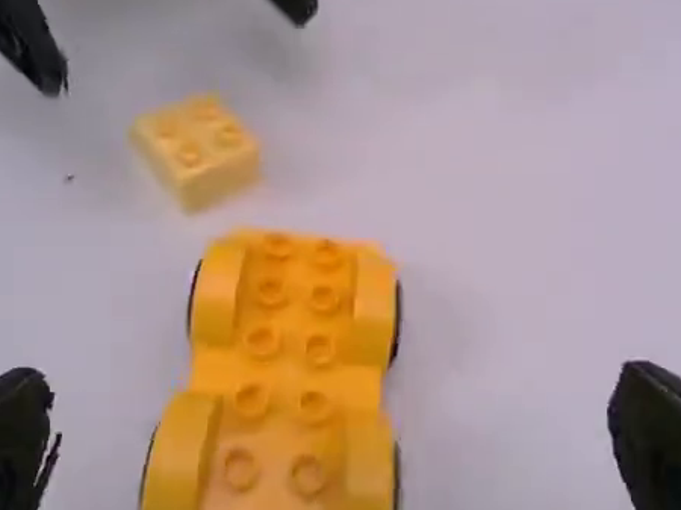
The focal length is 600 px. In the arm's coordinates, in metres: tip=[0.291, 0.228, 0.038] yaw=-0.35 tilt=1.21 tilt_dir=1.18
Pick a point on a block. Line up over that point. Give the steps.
Block: at (195, 144)
Spot straight below the gripper: (314, 498)
Gap right in the picture ≈ -0.043 m
Gap up in the picture ≈ 0.112 m
Picture right, in the arm's axes = (cos(yaw), sin(yaw)) = (cos(-0.35), sin(-0.35)) = (0.939, -0.343)
Picture up, in the arm's axes = (-sin(yaw), cos(yaw)) = (0.343, 0.939)
Move = gap right * picture right + gap up * picture up = -0.043 * (0.939, -0.343) + 0.112 * (0.343, 0.939) = (-0.002, 0.120) m
New position = tip + move = (0.291, 0.228) + (-0.002, 0.120) = (0.289, 0.348) m
Distance to move = sqrt((-0.002)^2 + 0.120^2) = 0.120 m
Lined up before moving (within 0.02 m)? 0.120 >= 0.02, so no
